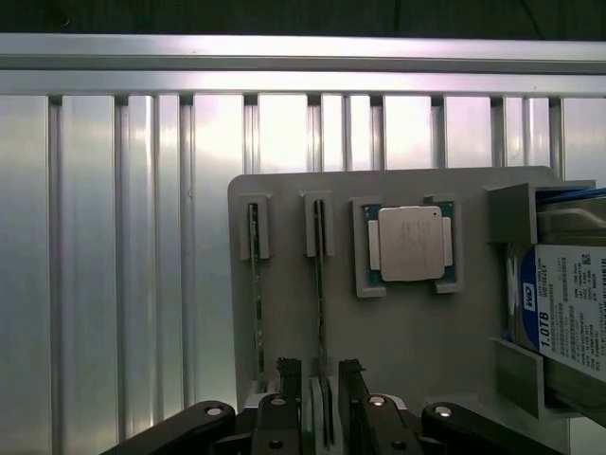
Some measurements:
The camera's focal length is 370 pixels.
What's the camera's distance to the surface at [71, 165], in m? 0.228 m.
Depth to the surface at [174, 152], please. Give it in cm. 23.2 cm.
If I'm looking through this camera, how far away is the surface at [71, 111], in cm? 22.8 cm.
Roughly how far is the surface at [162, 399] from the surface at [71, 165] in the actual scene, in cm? 15.5 cm.
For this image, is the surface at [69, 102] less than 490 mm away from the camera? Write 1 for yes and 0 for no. 1
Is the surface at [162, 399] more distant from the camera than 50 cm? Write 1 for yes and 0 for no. 0
